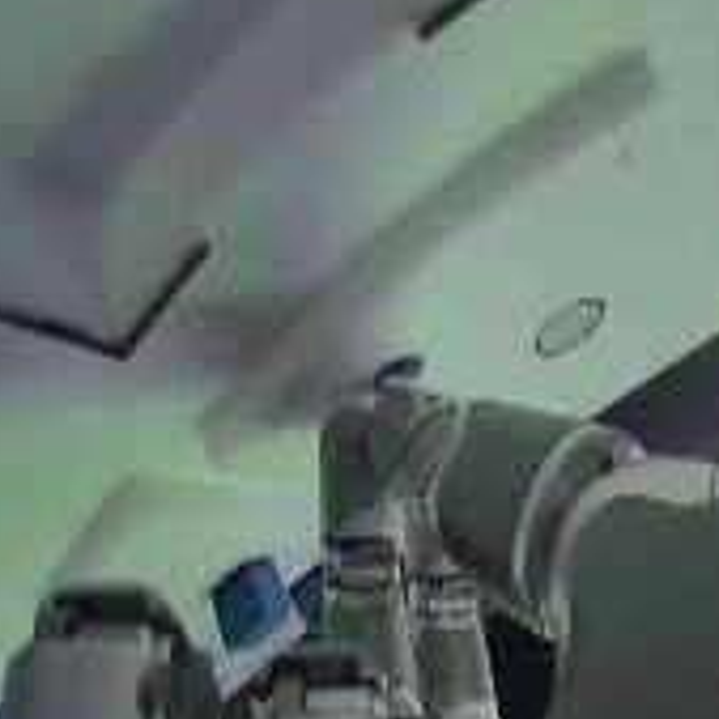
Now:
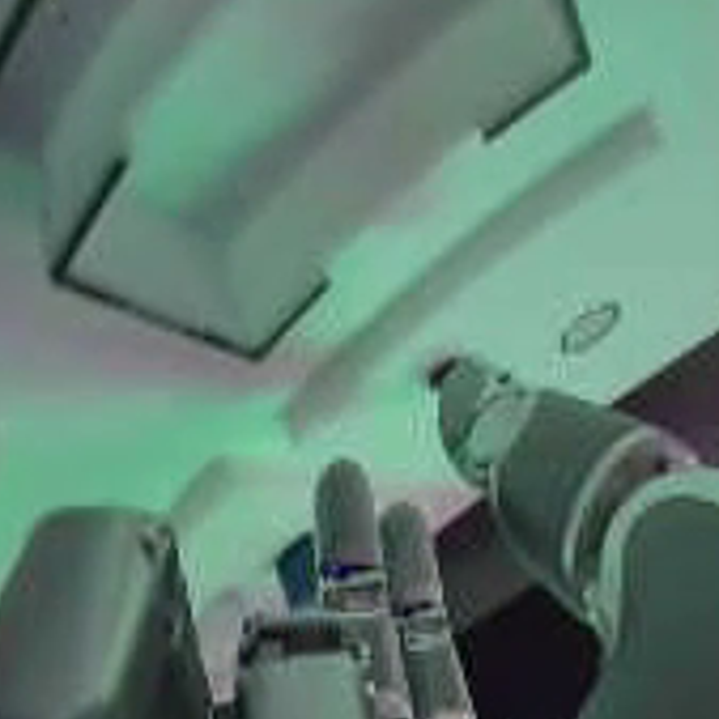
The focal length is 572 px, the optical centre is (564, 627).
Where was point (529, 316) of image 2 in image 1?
[496, 309]
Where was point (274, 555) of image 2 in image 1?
[208, 587]
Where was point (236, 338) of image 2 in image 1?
[93, 329]
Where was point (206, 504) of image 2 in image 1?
[116, 532]
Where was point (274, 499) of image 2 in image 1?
[198, 527]
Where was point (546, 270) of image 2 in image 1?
[517, 251]
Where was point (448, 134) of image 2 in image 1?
[374, 30]
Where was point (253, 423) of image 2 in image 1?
[163, 438]
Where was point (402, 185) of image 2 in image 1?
[308, 110]
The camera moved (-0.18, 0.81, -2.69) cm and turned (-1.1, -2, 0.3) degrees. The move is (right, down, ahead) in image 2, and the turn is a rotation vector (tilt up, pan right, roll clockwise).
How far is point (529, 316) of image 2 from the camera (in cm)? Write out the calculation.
Match in image 1: (496, 309)
Lens distortion: too large to triangulate
Estimated depth ≈ 15.4 cm
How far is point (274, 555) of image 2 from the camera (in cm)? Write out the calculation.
Match in image 1: (208, 587)
Lens distortion: too large to triangulate
Estimated depth ≈ 19.2 cm
